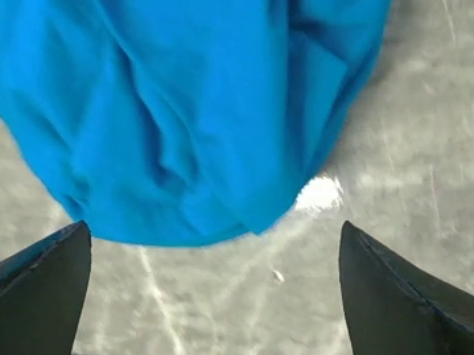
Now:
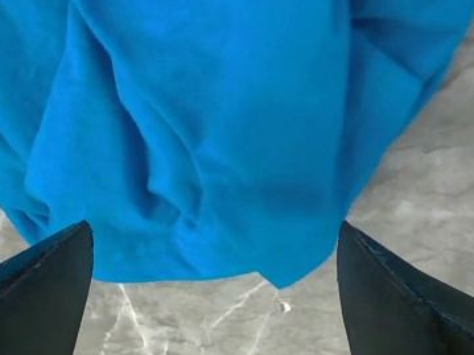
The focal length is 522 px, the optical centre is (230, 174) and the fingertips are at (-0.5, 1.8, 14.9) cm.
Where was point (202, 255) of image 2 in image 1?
[201, 215]
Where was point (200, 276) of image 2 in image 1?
[201, 236]
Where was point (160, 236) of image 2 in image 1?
[171, 206]
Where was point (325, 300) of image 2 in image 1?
[311, 268]
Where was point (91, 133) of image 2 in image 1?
[119, 122]
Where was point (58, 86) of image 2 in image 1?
[96, 89]
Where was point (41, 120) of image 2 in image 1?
[83, 116]
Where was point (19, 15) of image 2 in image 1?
[73, 43]
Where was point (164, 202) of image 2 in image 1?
[172, 175]
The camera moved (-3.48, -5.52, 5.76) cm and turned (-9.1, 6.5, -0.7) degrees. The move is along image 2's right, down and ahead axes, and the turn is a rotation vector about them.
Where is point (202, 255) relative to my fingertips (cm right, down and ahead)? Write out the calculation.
Same point in image 1: (201, 215)
Lens distortion: small
With the camera's turn undone = (201, 215) rotated by (9.1, -6.5, 0.7) degrees = (141, 131)
Parallax in y = 131 - 255 = -124 px
Pixels from centre = 131 - 174 = -43 px
Depth = (focal length * move down - pixels from centre * move ahead) / parallax = (522 * (-5.52) - (-43) * 5.76) / (-124) = (-2881.44 - (-247.68)) / (-124) = -2633.76 / (-124) = 21.2 cm
Right of the camera = (x - centre x) * depth / focal length = (202 - 230) * 21.2 / 522 = -1.1 cm
Down from the camera = (y - centre y) * depth / focal length = (255 - 174) * 21.2 / 522 = 3.3 cm
Offset = (right, down, depth) - fingertips = (-1.1, 3.3, 21.2) - (-0.5, 1.8, 14.9) = (-0.6, 1.5, 6.3) cm
If I closed now, would that point be between the fingertips? no
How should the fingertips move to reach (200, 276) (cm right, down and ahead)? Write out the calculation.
Same point in image 1: (201, 236)
Lens distortion: small
With the camera's turn undone = (201, 236) rotated by (9.1, -6.5, 0.7) degrees = (141, 152)
Parallax in y = 152 - 276 = -124 px
Pixels from centre = 152 - 174 = -22 px
Depth = (focal length * move down - pixels from centre * move ahead) / parallax = (522 * (-5.52) - (-22) * 5.76) / (-124) = (-2881.44 - (-126.72)) / (-124) = -2754.72 / (-124) = 22.2 cm
Right of the camera = (x - centre x) * depth / focal length = (200 - 230) * 22.2 / 522 = -1.3 cm
Down from the camera = (y - centre y) * depth / focal length = (276 - 174) * 22.2 / 522 = 4.3 cm
Offset = (right, down, depth) - fingertips = (-1.3, 4.3, 22.2) - (-0.5, 1.8, 14.9) = (-0.8, 2.5, 7.3) cm
If I closed now, would that point be between the fingertips? no
